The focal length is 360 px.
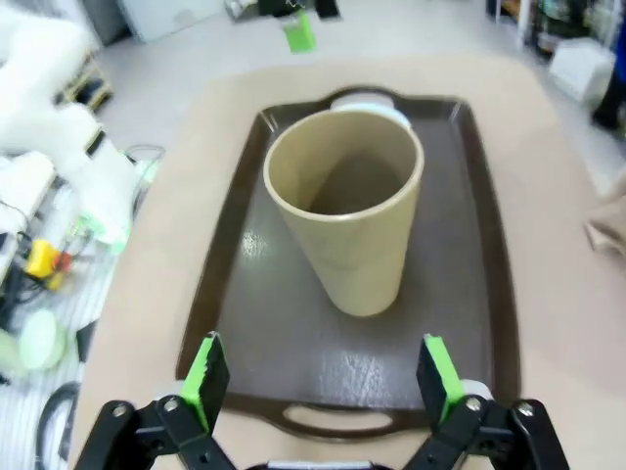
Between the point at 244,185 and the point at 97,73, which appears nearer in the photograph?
the point at 244,185

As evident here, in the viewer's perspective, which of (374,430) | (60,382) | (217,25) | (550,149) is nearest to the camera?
(374,430)

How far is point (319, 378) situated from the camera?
284 millimetres

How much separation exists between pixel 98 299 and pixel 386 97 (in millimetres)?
590

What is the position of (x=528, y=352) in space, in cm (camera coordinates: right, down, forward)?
(18.2, 9.5, 25.8)

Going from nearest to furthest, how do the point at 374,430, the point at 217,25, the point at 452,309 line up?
the point at 374,430
the point at 452,309
the point at 217,25

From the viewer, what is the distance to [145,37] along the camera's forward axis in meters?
3.252

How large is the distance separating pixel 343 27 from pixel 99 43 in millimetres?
3416

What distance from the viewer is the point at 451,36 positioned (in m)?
2.188

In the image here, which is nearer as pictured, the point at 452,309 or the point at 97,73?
the point at 452,309

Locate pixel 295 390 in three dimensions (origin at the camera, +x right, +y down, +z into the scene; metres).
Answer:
(-0.018, 0.124, 0.282)

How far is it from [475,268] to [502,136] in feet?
0.673

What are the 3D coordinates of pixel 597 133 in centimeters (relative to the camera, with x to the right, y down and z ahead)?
(156.2, -60.7, 147.1)

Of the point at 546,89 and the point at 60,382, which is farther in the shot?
the point at 546,89

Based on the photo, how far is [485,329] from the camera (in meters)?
0.276

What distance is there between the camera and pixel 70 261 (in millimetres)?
594

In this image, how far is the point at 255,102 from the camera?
1.745 ft

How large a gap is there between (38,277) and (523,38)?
115.59 inches

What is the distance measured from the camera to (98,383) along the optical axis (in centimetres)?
32.0

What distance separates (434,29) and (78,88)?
296.7cm

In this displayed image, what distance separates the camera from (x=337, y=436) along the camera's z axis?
0.254 m

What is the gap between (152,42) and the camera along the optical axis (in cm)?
331.2

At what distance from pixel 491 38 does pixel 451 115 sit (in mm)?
2442
